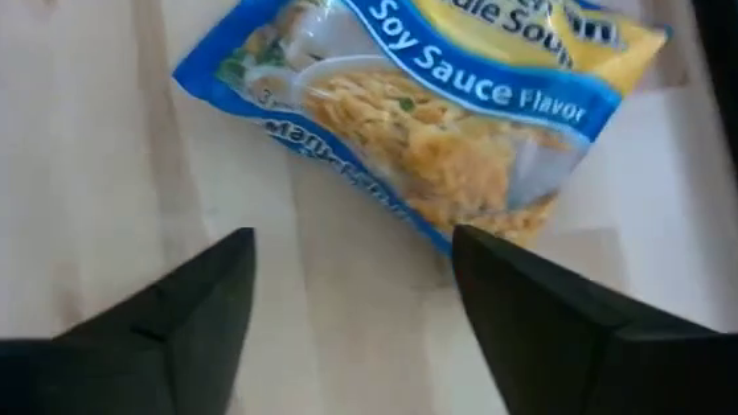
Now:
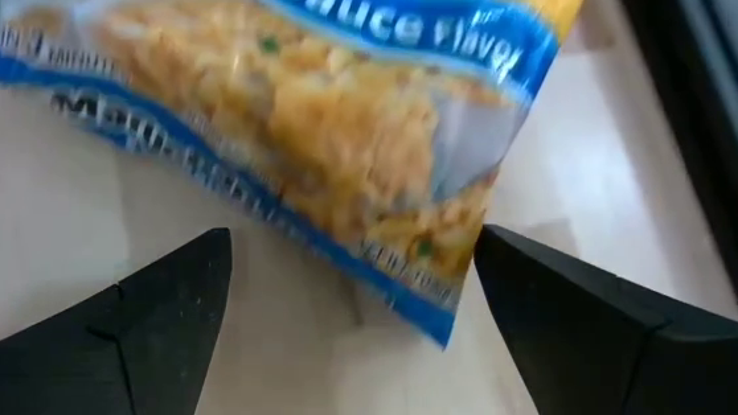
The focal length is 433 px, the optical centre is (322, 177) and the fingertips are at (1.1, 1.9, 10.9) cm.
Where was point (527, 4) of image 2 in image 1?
[596, 73]
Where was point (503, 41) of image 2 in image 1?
[570, 104]
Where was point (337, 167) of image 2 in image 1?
[443, 184]
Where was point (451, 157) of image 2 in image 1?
[522, 182]
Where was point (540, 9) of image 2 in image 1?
[607, 76]
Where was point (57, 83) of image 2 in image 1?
[271, 118]
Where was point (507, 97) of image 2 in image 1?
[570, 142]
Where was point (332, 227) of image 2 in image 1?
[436, 221]
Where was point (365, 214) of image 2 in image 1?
[458, 215]
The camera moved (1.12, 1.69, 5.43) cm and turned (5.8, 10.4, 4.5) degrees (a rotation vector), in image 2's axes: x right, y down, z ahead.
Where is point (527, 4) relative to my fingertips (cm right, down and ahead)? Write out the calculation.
Match in image 1: (596, 73)
Lens distortion: small
Corrected for the turn = (596, 73) rotated by (-5.8, -10.4, -4.5) degrees = (486, 109)
Disparity in y = 109 - 4 = 105 px
Pixels from centre = 109 - 177 = -68 px
Depth = (focal length * move down - pixels from centre * move ahead) / disparity = (433 * 1.69 - (-68) * 5.43) / 105 = (731.77 - (-369.24)) / 105 = 1101.01 / 105 = 10.5 cm
Right of the camera = (x - centre x) * depth / focal length = (527 - 322) * 10.5 / 433 = 5.0 cm
Down from the camera = (y - centre y) * depth / focal length = (4 - 177) * 10.5 / 433 = -4.2 cm
From the fingertips = (right, down, depth) - fingertips = (5.0, -4.2, 10.5) - (1.1, 1.9, 10.9) = (3.9, -6.1, -0.4) cm
If I closed now, would that point be between the fingertips? no
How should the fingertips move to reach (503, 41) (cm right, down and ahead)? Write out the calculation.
Match in image 1: (570, 104)
Lens distortion: small
Corrected for the turn = (570, 104) rotated by (-5.8, -10.4, -4.5) degrees = (468, 138)
Disparity in y = 138 - 41 = 97 px
Pixels from centre = 138 - 177 = -39 px
Depth = (focal length * move down - pixels from centre * move ahead) / disparity = (433 * 1.69 - (-39) * 5.43) / 97 = (731.77 - (-211.77)) / 97 = 943.54 / 97 = 9.7 cm
Right of the camera = (x - centre x) * depth / focal length = (503 - 322) * 9.7 / 433 = 4.1 cm
Down from the camera = (y - centre y) * depth / focal length = (41 - 177) * 9.7 / 433 = -3.0 cm
From the fingertips = (right, down, depth) - fingertips = (4.1, -3.0, 9.7) - (1.1, 1.9, 10.9) = (3.0, -4.9, -1.2) cm
If I closed now, would that point be between the fingertips? no
